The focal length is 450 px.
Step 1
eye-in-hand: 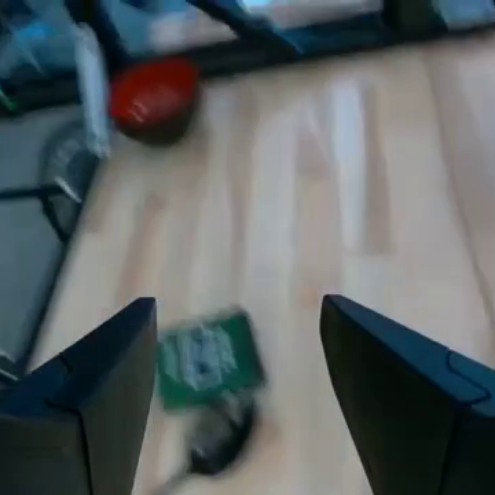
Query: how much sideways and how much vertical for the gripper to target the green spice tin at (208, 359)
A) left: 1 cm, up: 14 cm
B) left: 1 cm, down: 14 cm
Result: B) left: 1 cm, down: 14 cm
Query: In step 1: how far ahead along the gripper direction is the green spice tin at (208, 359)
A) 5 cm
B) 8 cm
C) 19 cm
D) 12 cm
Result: C) 19 cm
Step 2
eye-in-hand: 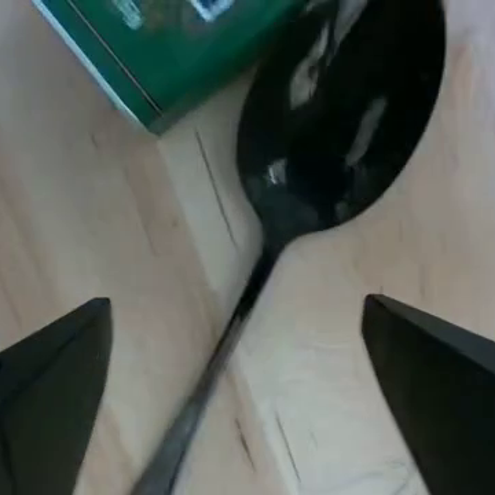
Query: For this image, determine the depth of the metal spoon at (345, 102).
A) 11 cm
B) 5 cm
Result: A) 11 cm
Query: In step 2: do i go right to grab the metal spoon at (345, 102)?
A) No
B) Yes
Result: B) Yes
